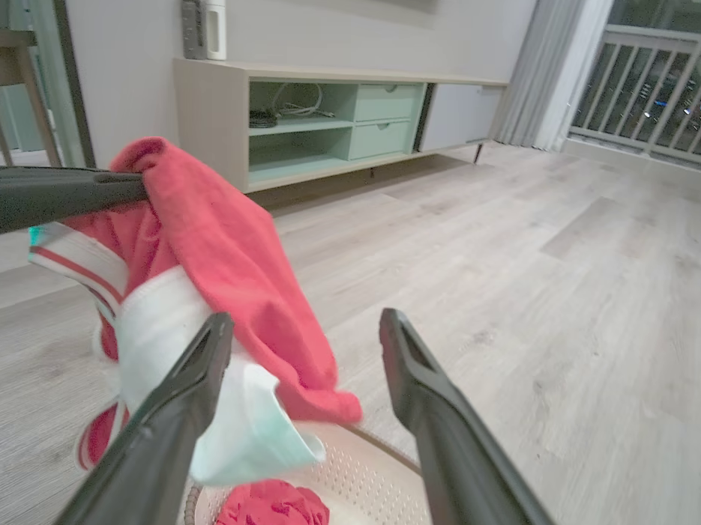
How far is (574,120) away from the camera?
12.566 feet

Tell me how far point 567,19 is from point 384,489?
3.94 m

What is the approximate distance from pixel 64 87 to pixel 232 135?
0.51 meters

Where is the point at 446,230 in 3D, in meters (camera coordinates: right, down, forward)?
(0.397, -0.133, 1.639)

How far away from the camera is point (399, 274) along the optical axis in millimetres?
1244

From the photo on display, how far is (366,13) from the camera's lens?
180.7cm

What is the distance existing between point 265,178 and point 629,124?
3763 millimetres

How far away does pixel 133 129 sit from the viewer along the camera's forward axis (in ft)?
3.95

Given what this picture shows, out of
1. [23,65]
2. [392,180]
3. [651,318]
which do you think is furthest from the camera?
[392,180]

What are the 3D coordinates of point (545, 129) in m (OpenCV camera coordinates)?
(1.755, -1.210, 3.618)

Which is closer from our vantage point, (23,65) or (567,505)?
(567,505)

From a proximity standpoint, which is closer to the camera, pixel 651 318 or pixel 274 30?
pixel 651 318

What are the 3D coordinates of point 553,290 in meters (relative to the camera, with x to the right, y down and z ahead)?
(0.658, 0.095, 1.313)

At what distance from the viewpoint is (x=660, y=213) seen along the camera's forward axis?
2.37m

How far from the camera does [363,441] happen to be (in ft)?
1.71

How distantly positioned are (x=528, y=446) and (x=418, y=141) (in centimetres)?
161.4

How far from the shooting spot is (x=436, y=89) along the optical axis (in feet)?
6.28

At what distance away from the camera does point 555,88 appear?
11.281ft

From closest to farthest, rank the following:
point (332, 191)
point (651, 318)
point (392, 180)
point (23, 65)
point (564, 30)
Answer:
point (23, 65) → point (651, 318) → point (332, 191) → point (392, 180) → point (564, 30)

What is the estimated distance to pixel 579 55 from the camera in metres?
3.31

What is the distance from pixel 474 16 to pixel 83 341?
9.670 feet

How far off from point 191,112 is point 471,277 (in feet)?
3.67

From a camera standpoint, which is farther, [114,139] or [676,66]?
[676,66]
